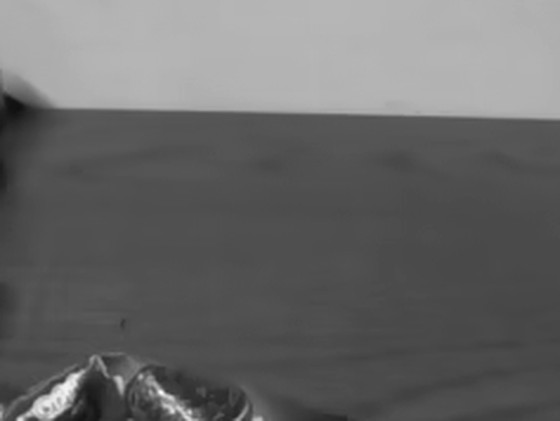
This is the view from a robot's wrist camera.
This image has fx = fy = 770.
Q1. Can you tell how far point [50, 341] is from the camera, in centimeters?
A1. 36.5

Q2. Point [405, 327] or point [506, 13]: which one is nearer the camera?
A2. point [405, 327]

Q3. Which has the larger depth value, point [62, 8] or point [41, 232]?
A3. point [62, 8]

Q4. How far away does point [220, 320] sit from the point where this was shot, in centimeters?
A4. 37.8

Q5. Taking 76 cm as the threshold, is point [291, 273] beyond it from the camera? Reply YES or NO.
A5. NO

